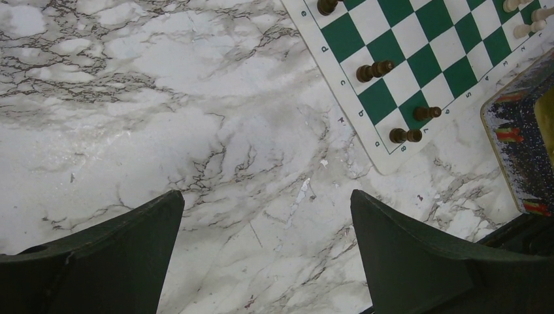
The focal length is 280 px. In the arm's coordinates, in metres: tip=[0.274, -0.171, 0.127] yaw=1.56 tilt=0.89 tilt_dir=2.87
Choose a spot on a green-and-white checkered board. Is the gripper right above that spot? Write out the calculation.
Green-and-white checkered board: at (451, 45)
Going straight down, the gripper lands at: (232, 177)
Offset right in the picture ≈ 0.250 m
Offset up in the picture ≈ 0.146 m
Picture right, in the arm's axes = (cos(yaw), sin(yaw)) = (cos(1.56), sin(1.56)) = (0.011, 1.000)
Picture up, in the arm's axes = (-sin(yaw), cos(yaw)) = (-1.000, 0.011)
Move = offset right × picture right + offset up × picture up = 0.250 × (0.011, 1.000) + 0.146 × (-1.000, 0.011) = (-0.143, 0.252) m
New position = tip + move = (0.274, -0.171) + (-0.143, 0.252) = (0.131, 0.081) m
Distance to move = √((-0.143)² + 0.252²) = 0.290 m
Lined up (within 0.02 m)? 0.290 ≥ 0.02, so no
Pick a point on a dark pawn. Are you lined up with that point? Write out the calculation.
Dark pawn: at (368, 72)
Going straight down, the gripper lands at: (232, 177)
Offset right in the picture ≈ 0.129 m
Offset up in the picture ≈ 0.100 m
Picture right, in the arm's axes = (cos(yaw), sin(yaw)) = (cos(1.56), sin(1.56)) = (0.011, 1.000)
Picture up, in the arm's axes = (-sin(yaw), cos(yaw)) = (-1.000, 0.011)
Move = offset right × picture right + offset up × picture up = 0.129 × (0.011, 1.000) + 0.100 × (-1.000, 0.011) = (-0.099, 0.130) m
New position = tip + move = (0.274, -0.171) + (-0.099, 0.130) = (0.175, -0.041) m
Distance to move = √((-0.099)² + 0.130²) = 0.163 m
Lined up (within 0.02 m)? 0.163 ≥ 0.02, so no
